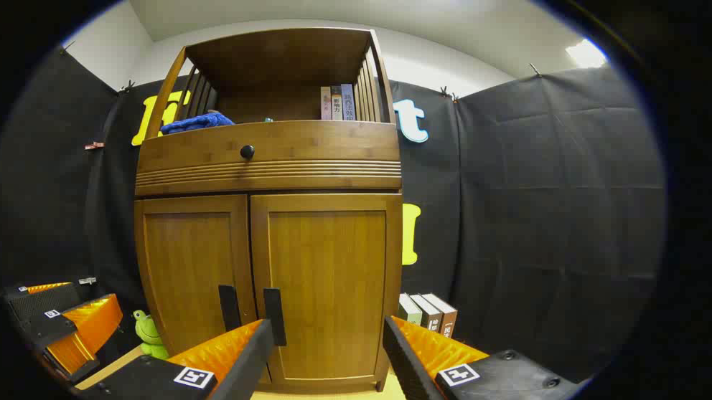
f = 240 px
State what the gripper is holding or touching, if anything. The gripper does not appear to be holding anything.
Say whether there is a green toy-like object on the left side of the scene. Yes, there is
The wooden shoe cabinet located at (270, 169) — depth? Close to 0.391 metres.
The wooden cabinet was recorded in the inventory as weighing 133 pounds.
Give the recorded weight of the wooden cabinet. 133 pounds
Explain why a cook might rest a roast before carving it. Resting lets the juices settle back into the meat so less is lost when it is cut.
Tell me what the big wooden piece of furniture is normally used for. Storing things
